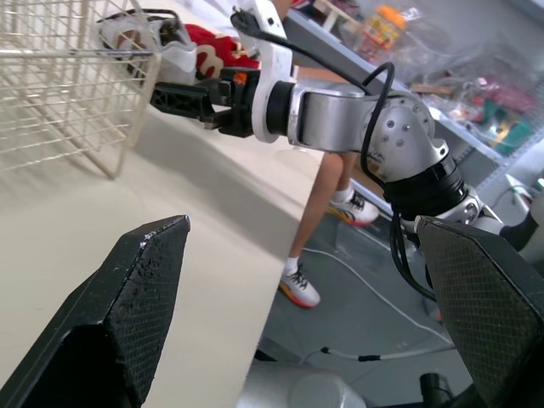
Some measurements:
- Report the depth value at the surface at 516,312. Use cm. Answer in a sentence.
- The z-distance from the camera to the surface at 516,312 is 6 centimetres.
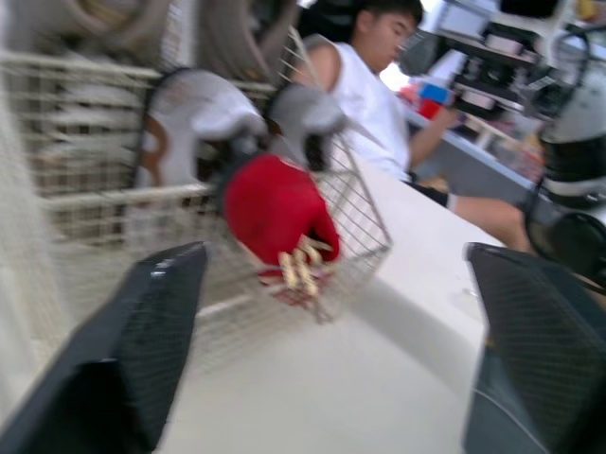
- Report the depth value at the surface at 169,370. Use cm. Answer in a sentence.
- The z-distance from the camera to the surface at 169,370 is 7 centimetres.
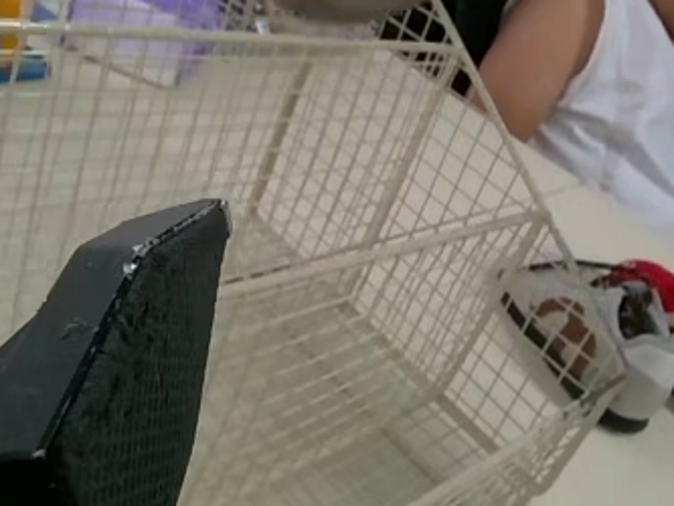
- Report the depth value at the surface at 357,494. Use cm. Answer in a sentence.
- The z-distance from the camera to the surface at 357,494 is 37 centimetres.
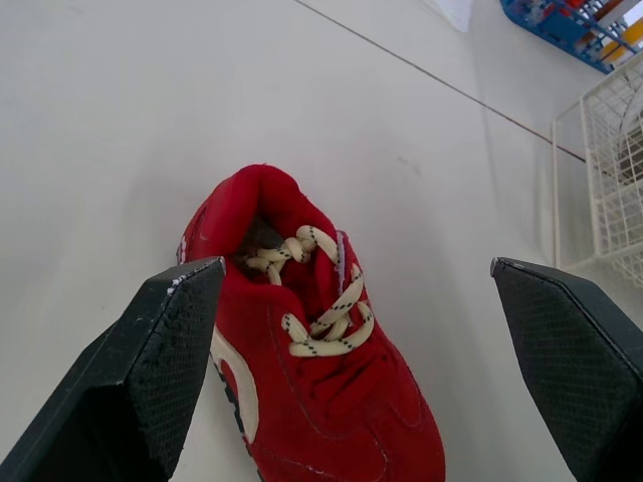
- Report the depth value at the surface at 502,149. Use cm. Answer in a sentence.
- The z-distance from the camera to the surface at 502,149 is 36 centimetres.
